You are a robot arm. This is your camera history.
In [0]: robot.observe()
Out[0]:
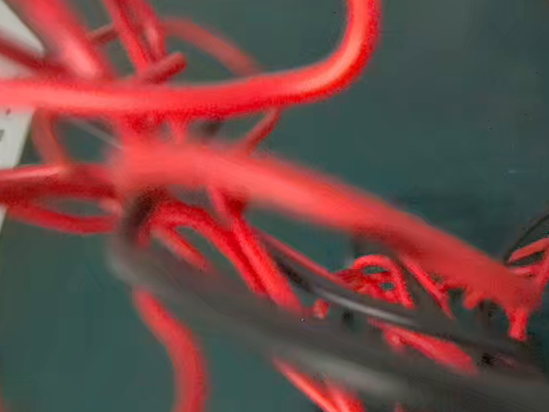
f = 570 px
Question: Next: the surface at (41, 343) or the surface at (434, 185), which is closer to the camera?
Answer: Going with the surface at (434, 185).

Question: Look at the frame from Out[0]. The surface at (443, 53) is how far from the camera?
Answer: The surface at (443, 53) sits about 0.213 metres away.

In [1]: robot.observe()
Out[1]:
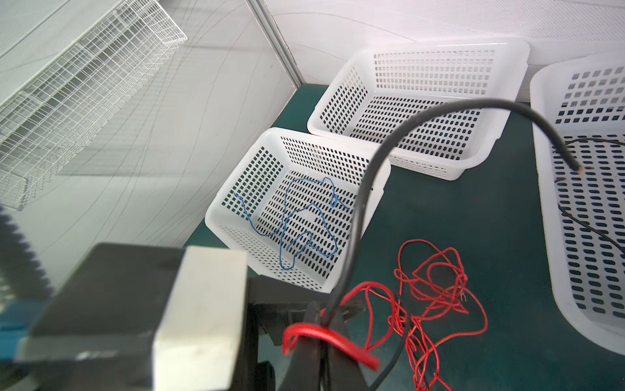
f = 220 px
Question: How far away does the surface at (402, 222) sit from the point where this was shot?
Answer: I'd estimate 0.409 metres.

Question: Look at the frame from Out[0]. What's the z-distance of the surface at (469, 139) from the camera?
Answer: Maybe 0.195 metres.

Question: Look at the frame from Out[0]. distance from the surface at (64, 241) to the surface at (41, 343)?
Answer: The distance is about 0.044 metres.

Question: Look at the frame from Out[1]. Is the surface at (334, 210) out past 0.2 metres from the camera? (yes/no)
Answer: yes

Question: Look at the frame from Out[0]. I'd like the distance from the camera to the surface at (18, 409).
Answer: That's 0.286 metres.

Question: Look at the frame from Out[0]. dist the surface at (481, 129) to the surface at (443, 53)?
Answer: It's about 0.036 metres.

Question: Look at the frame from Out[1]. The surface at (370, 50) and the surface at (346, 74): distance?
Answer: They're about 0.079 metres apart.

